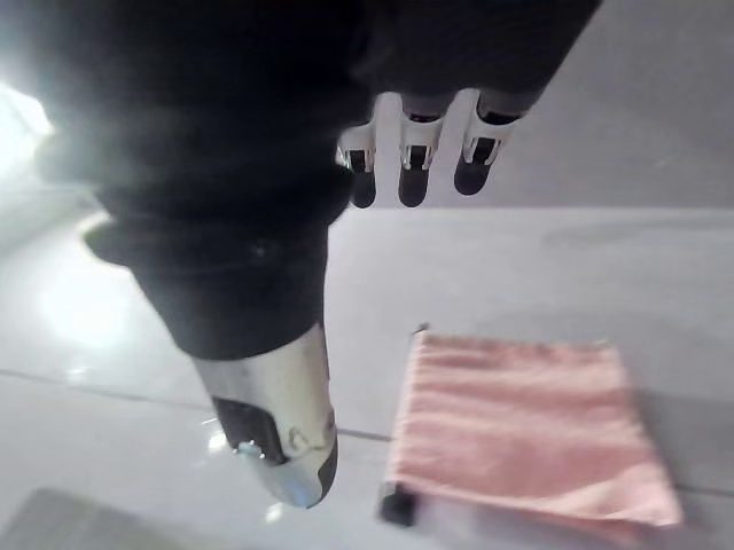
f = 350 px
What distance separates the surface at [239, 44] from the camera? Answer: 4.0 centimetres
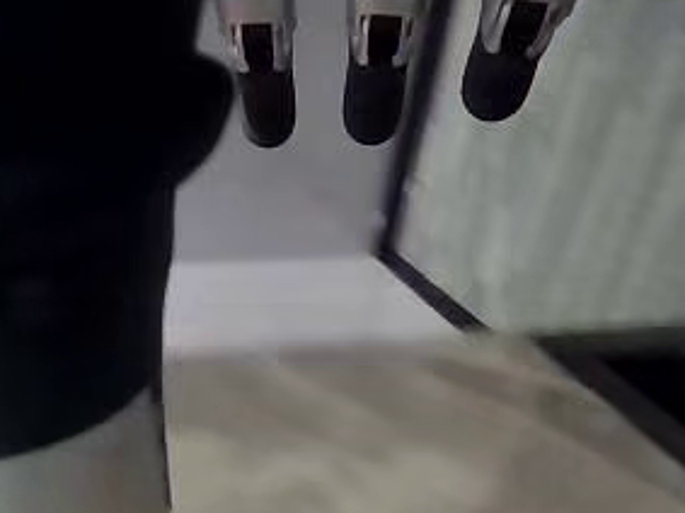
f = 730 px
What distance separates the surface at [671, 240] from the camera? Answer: 85.2 centimetres
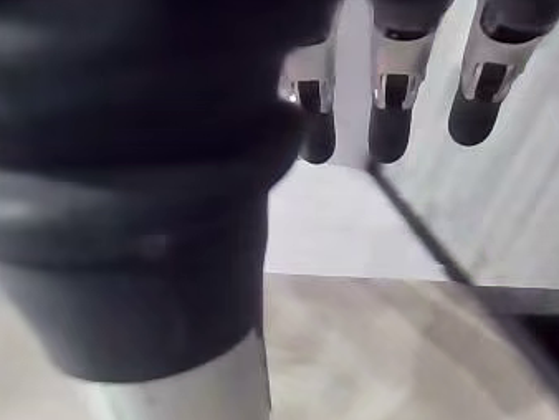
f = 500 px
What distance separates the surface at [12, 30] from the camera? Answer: 4.5 centimetres
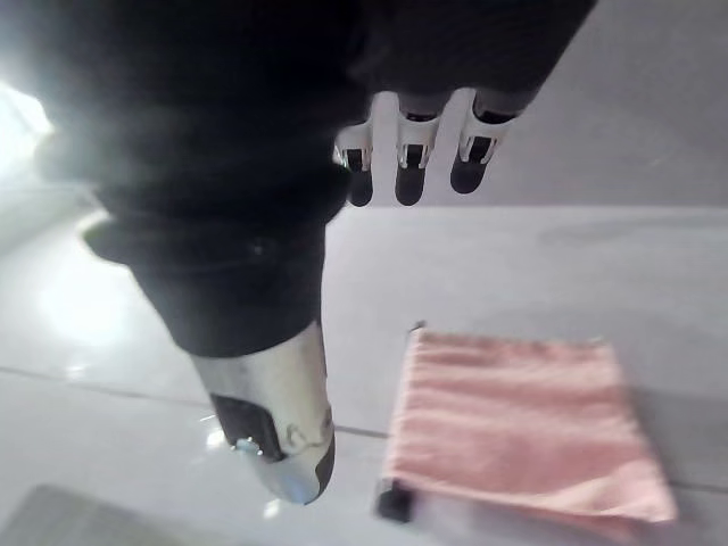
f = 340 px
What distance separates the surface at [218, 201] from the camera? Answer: 4.9 centimetres
